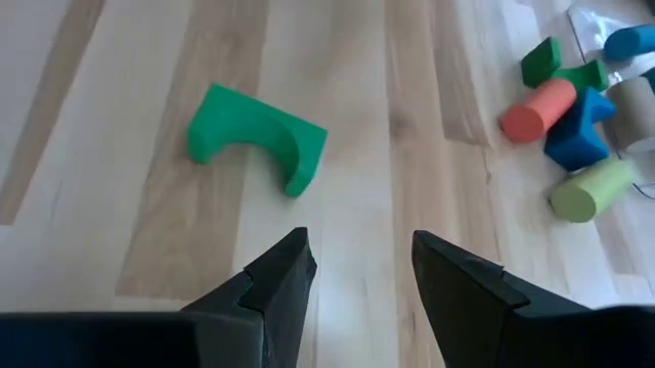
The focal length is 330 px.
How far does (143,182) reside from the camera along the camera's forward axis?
0.159 m

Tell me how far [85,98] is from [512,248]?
10.30 inches

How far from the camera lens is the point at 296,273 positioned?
82 mm

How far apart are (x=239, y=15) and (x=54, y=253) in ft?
0.554

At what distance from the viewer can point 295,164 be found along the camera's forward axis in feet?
0.541

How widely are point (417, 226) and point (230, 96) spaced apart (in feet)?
0.416

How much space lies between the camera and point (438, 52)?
10.44 inches

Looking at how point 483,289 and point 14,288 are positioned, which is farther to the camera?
point 14,288

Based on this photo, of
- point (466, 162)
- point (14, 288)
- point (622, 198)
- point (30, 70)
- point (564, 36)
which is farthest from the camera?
point (564, 36)

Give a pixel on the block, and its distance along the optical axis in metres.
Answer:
(256, 133), 0.171 metres

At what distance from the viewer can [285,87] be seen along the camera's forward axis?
0.205 m

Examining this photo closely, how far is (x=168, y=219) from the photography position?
15.7 centimetres

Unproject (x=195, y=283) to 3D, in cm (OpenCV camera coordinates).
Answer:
(-6.3, 4.4, 15.0)

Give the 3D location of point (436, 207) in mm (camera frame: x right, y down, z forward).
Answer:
(65, 13, 209)

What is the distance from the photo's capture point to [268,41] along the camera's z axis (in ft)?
0.702

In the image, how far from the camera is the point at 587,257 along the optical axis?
0.775 ft

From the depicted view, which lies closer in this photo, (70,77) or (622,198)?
(70,77)

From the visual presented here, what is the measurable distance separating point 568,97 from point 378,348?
0.766 feet
